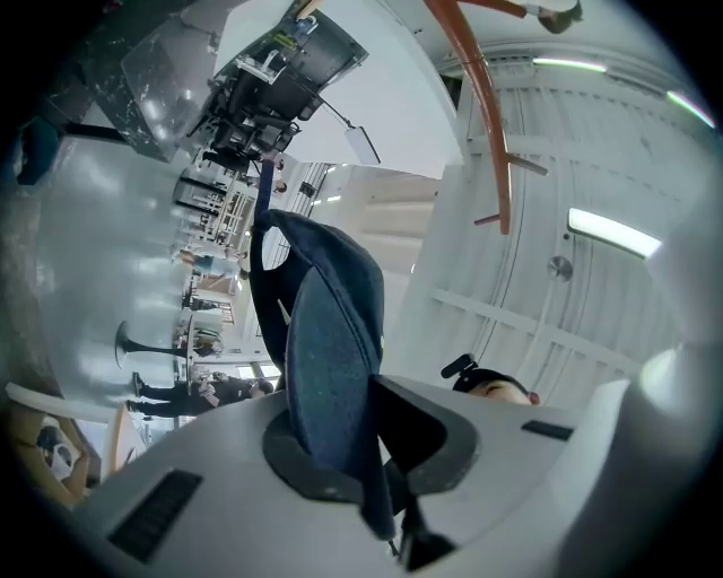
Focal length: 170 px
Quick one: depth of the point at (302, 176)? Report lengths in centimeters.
Around 570.3 cm.
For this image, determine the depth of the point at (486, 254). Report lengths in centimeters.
Around 148.7 cm.
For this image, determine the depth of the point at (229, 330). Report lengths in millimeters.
Somewhere near 5600 mm.
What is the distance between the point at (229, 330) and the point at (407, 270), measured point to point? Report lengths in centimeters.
About 715.1 cm apart.
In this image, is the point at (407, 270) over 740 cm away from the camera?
no
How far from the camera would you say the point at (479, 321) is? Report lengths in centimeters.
Roughly 144.5 cm.
